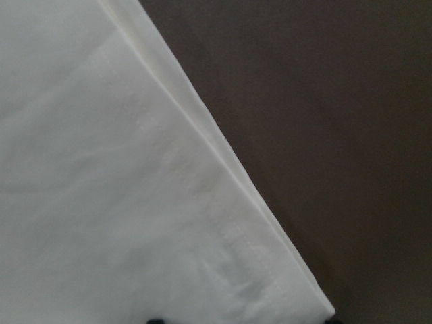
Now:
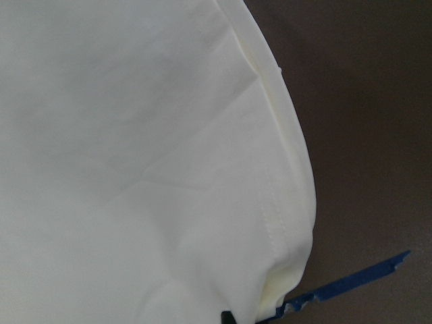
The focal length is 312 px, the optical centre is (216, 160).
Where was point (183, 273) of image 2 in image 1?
out of view
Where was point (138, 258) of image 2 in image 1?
out of view
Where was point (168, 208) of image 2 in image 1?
out of view
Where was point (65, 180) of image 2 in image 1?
out of view
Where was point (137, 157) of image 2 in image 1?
out of view
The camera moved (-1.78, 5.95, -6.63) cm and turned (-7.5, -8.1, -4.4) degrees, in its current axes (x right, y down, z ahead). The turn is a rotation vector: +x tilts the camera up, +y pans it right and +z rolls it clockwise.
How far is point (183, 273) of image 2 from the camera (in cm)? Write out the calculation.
Match in image 1: out of view, so can't triangulate
Estimated depth ≈ 21.5 cm
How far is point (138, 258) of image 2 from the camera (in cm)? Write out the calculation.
Match in image 1: out of view, so can't triangulate
Estimated depth ≈ 23.1 cm
